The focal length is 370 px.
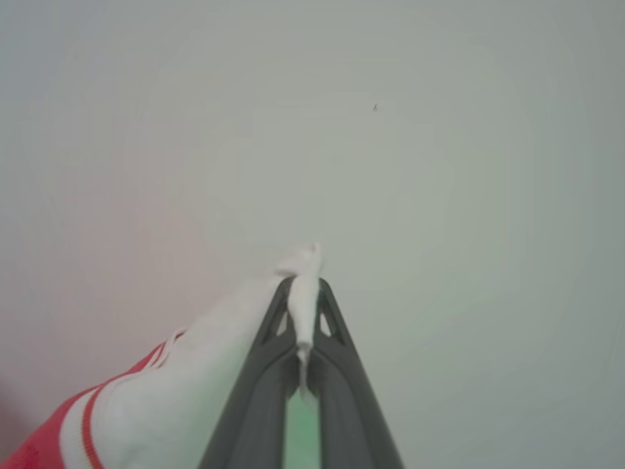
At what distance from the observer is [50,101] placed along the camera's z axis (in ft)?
0.754

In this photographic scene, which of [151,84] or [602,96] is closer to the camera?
[602,96]

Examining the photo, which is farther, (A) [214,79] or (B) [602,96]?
(A) [214,79]

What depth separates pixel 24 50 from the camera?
229 millimetres

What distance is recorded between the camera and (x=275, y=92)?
206 mm

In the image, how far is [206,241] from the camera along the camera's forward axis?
8.72 inches

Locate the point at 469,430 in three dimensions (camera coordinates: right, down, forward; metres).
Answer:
(0.090, 0.113, 0.206)

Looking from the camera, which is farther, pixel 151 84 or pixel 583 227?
pixel 151 84

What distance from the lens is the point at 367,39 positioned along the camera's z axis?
0.195 metres

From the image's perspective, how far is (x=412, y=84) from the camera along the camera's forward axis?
0.634ft

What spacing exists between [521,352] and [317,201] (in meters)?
0.138

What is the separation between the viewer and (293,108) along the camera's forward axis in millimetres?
205

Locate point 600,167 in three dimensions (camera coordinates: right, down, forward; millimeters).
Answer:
(140, -33, 181)

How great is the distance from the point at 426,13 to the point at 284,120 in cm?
8.8

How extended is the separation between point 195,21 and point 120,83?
0.058 meters

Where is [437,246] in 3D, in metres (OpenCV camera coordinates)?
(0.067, 0.006, 0.199)

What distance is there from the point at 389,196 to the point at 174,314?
154 mm

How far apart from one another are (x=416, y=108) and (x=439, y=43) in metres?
0.033

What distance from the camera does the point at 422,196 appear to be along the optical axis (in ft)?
0.648

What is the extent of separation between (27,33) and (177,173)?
136 millimetres

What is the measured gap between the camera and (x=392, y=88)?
0.195 meters
